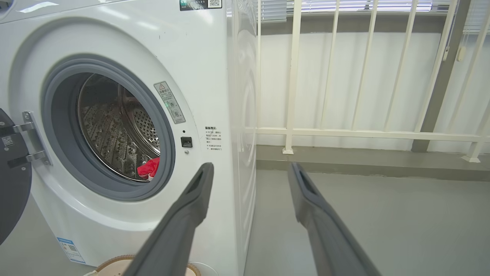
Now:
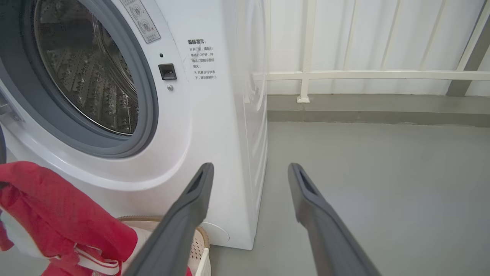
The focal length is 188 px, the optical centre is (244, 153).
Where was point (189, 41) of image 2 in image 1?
[206, 127]
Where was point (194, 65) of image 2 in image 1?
[207, 141]
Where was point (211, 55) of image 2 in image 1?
[219, 136]
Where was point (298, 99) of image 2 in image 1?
[283, 151]
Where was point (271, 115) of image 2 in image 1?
[260, 163]
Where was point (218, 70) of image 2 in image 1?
[223, 145]
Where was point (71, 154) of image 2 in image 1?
[87, 195]
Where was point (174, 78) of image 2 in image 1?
[191, 146]
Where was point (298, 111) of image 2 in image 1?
[283, 161]
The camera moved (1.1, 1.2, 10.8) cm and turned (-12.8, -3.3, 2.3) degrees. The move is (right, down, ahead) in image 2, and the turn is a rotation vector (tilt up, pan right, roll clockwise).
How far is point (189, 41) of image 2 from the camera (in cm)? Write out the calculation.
In image 1: (206, 127)
Lens distortion: small
Without the rotation = (206, 127) rotated by (12.8, 3.3, -2.3) degrees = (213, 84)
Parallax in y = 84 − 41 = 43 px
Pixels from centre = 84 − 153 = -69 px
Depth = (focal length × move down − pixels from centre × move ahead) ÷ parallax = (188 × 1.2 − (-69) × 10.8) ÷ 43 = (225.6 − (-745.2)) ÷ 43 = 970.8 ÷ 43 = 22.6 cm
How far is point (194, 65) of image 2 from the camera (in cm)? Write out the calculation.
In image 1: (207, 141)
Lens distortion: small
Without the rotation = (207, 141) rotated by (12.8, 3.3, -2.3) degrees = (216, 99)
Parallax in y = 99 − 65 = 34 px
Pixels from centre = 99 − 153 = -54 px
Depth = (focal length × move down − pixels from centre × move ahead) ÷ parallax = (188 × 1.2 − (-54) × 10.8) ÷ 34 = (225.6 − (-583.2)) ÷ 34 = 808.8 ÷ 34 = 23.8 cm
